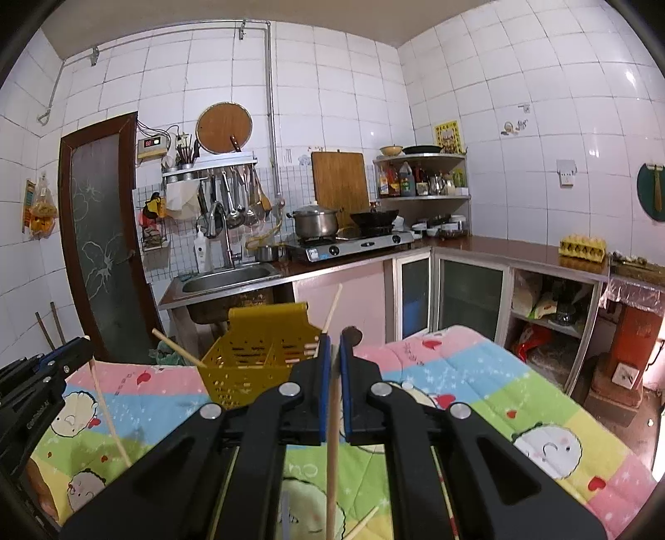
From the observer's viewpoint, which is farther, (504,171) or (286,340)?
(504,171)

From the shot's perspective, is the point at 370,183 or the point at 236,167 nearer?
the point at 236,167

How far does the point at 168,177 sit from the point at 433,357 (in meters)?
1.540

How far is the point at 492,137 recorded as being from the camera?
1.426 meters

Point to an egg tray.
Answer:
(581, 247)

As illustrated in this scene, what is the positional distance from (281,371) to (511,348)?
1.528 meters

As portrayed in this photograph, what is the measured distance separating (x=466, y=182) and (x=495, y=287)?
0.988m

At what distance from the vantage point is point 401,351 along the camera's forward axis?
448 millimetres

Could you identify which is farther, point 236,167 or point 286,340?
point 236,167

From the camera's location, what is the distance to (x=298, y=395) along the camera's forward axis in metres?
0.075

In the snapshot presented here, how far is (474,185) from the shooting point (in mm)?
1697

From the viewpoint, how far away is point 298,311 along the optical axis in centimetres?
31.5

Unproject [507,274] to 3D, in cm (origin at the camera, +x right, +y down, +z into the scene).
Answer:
(88.6, 0.7, 109.0)

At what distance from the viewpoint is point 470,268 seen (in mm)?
1312

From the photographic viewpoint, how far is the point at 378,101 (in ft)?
6.066

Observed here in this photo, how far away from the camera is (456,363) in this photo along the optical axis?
0.380m

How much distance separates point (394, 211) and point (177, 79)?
1744 millimetres

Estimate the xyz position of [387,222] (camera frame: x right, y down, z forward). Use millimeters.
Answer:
(338, -313, 1546)
